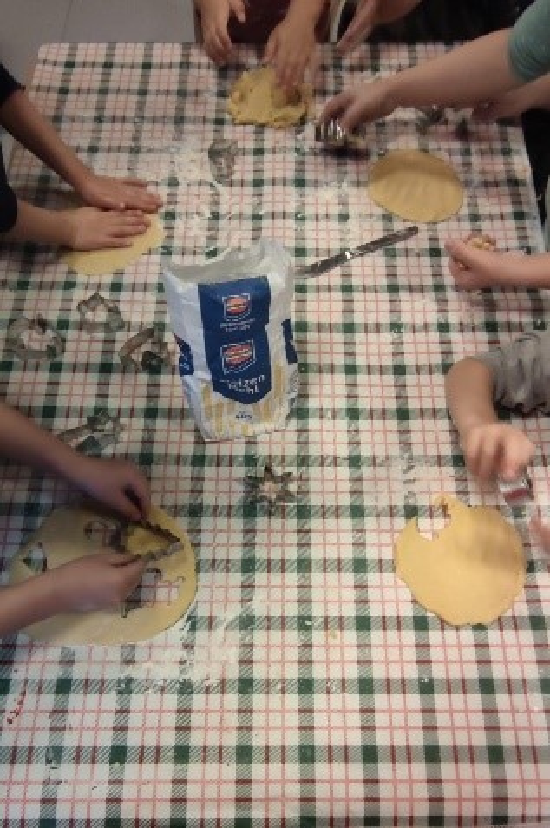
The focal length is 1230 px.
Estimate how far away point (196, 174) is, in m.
1.427
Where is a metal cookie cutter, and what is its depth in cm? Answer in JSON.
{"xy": [340, 136], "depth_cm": 143.8}
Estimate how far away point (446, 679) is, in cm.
110.1
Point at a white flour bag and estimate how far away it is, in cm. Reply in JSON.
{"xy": [236, 339], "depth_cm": 111.5}
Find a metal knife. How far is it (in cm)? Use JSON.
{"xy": [354, 252], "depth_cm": 135.0}
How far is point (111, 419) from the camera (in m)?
1.246
